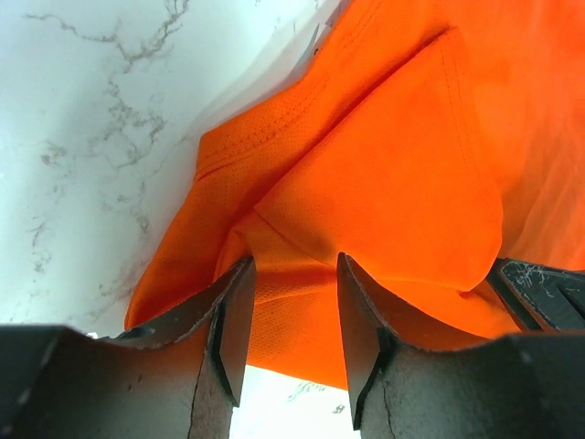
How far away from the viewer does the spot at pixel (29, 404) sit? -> Roughly 3 cm
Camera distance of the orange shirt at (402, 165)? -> Roughly 19 cm
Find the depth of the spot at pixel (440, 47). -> Roughly 18 cm
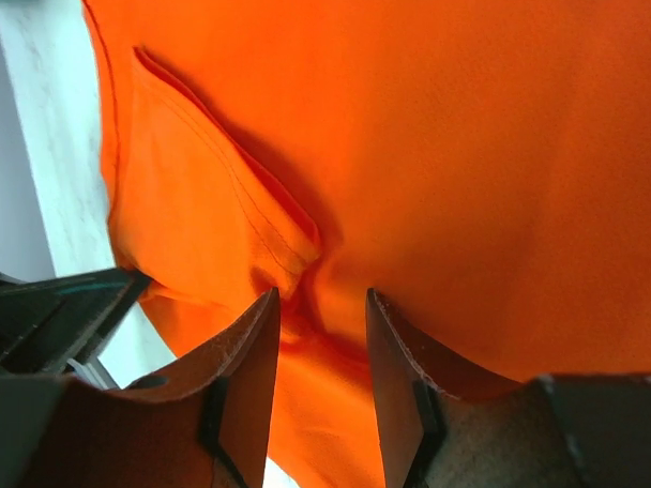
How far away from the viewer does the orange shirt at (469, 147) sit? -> Roughly 11 cm
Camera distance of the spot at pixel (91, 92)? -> Roughly 30 cm
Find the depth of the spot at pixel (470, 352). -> Roughly 13 cm
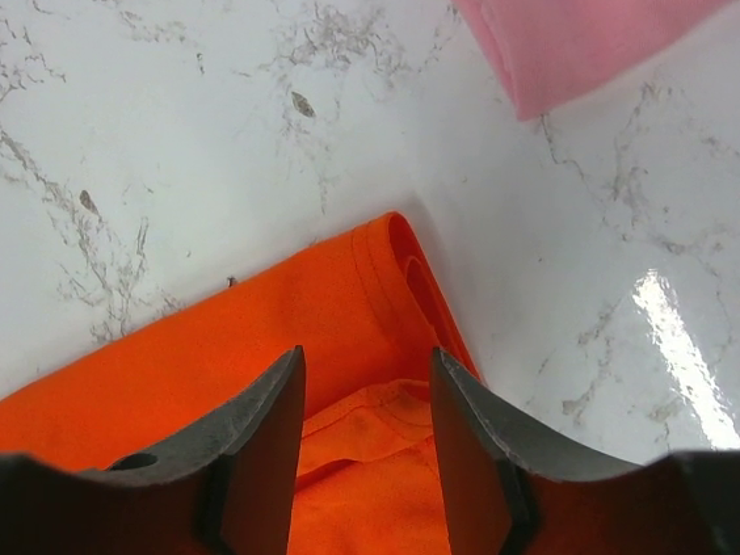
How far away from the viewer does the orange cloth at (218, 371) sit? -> Roughly 21 cm
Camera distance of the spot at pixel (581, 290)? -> Roughly 17 cm
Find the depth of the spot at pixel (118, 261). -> Roughly 25 cm
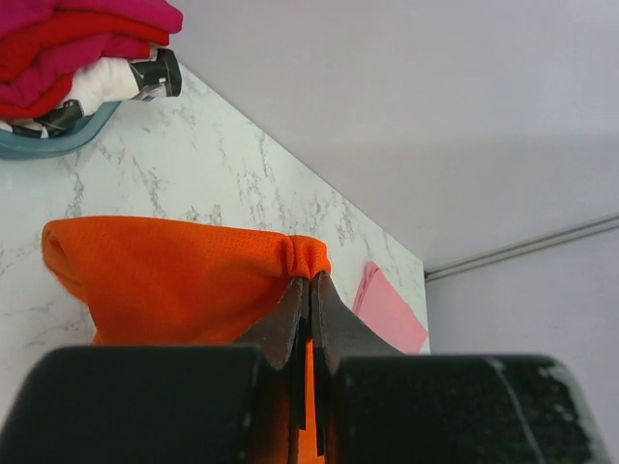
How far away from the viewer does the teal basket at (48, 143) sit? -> Roughly 36 cm
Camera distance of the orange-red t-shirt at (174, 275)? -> Roughly 16 cm
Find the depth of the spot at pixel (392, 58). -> Roughly 61 cm
